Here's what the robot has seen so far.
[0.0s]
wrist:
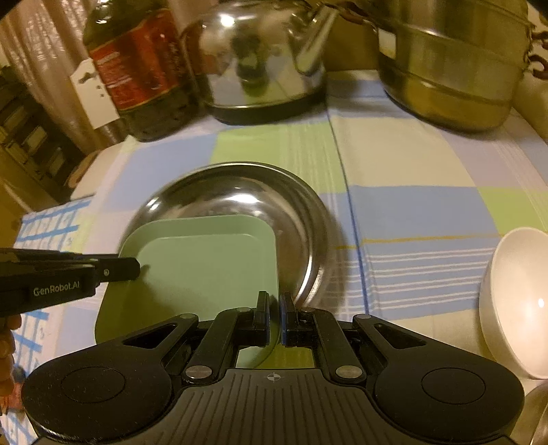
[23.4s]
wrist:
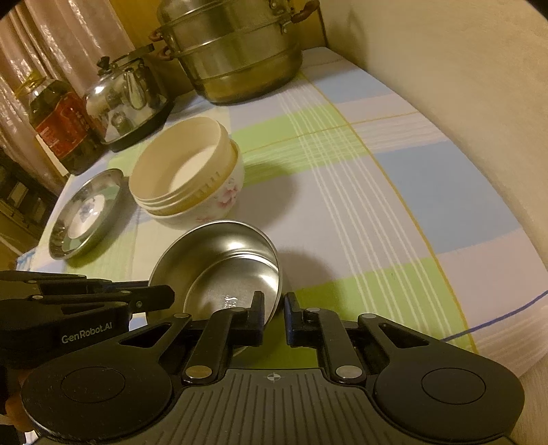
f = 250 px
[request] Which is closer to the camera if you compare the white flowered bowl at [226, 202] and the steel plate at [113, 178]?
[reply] the white flowered bowl
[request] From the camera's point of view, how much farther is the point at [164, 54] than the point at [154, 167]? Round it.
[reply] 19 cm
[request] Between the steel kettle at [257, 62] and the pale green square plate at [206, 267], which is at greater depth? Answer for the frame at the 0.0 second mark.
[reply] the steel kettle
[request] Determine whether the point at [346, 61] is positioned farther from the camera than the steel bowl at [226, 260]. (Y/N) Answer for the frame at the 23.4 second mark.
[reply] Y
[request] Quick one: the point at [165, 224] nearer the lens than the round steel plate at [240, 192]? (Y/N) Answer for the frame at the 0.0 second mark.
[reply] Y
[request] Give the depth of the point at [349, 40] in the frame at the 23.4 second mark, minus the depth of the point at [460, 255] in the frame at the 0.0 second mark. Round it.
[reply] 24 cm
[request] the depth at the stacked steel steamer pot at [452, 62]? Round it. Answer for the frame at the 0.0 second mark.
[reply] 21 cm
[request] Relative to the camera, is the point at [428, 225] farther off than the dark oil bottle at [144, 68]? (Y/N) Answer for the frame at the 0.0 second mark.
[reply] N
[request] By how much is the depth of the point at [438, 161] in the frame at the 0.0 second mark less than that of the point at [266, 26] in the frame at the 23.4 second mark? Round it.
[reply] 8 cm
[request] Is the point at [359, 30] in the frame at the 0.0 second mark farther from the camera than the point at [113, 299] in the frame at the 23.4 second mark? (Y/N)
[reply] Y
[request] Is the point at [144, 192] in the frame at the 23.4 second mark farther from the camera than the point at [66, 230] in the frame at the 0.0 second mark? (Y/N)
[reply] N
